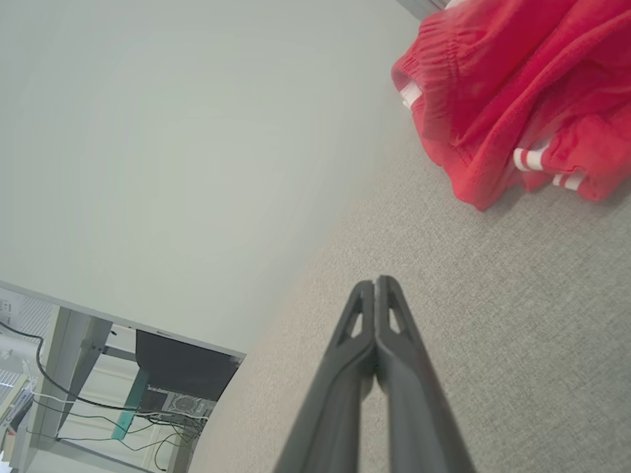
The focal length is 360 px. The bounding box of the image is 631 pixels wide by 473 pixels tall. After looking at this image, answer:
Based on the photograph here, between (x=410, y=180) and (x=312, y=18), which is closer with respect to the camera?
(x=410, y=180)

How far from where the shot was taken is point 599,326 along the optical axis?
12.4 cm

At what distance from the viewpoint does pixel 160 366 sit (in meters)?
1.360

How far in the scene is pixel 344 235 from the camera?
42.4cm

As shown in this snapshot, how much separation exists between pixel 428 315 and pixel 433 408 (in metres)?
0.163

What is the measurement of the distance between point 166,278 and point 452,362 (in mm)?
814

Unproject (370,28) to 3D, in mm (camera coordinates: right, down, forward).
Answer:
(95, -369, 615)

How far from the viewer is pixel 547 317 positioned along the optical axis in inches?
5.70

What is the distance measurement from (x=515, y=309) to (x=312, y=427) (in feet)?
0.450

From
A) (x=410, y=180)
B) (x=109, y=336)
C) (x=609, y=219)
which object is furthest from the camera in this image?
(x=109, y=336)

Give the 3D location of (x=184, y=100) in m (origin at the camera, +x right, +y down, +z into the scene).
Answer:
(-0.235, -0.246, 0.681)

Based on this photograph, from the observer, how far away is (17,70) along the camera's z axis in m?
0.641

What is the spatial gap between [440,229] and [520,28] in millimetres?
129

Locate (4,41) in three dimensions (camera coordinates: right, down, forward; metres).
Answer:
(-0.495, -0.313, 0.615)

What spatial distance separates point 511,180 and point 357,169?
0.583 m

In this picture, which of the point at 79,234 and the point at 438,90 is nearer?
the point at 438,90

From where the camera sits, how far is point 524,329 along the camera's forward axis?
0.153 m

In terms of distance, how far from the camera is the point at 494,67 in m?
0.151

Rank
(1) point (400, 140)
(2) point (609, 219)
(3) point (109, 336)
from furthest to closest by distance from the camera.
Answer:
(3) point (109, 336) > (1) point (400, 140) > (2) point (609, 219)

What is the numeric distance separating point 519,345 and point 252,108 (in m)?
0.647

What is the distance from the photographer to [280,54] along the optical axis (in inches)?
25.32

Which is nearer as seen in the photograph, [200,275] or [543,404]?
[543,404]

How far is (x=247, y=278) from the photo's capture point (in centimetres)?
89.6
